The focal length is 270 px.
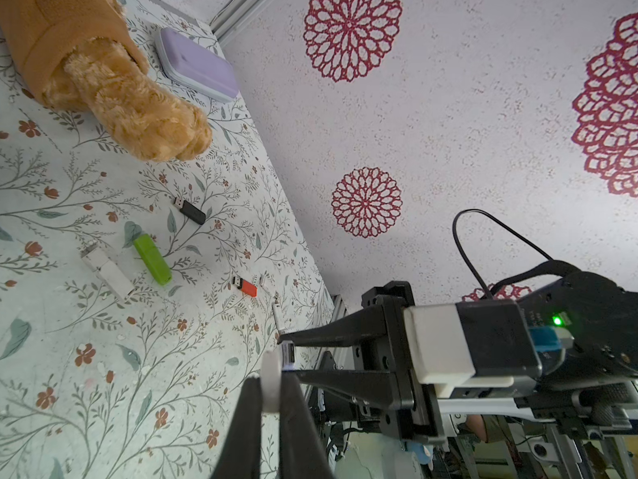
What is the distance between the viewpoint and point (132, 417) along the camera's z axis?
0.757ft

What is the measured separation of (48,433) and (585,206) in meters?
0.912

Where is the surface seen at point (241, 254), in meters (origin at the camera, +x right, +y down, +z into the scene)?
(-0.138, 0.025, 0.459)

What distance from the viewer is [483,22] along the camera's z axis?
1.942 feet

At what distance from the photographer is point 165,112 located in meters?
0.223

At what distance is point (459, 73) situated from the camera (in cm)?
62.4

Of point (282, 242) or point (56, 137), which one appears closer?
point (56, 137)

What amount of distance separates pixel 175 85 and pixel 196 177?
0.526ft

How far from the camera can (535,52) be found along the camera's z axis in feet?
1.949

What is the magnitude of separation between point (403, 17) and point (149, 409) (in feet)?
2.561

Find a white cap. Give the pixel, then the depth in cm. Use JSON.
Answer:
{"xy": [271, 365], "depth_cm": 9.1}

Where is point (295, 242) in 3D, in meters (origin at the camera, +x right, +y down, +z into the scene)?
(-0.065, 0.006, 0.672)

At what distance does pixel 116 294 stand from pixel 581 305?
0.374 m

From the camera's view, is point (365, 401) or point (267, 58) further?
point (267, 58)

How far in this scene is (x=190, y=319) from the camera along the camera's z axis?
0.323 meters

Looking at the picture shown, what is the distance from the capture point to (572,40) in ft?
1.906

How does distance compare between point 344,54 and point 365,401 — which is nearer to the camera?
point 365,401

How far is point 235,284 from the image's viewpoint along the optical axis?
0.420m
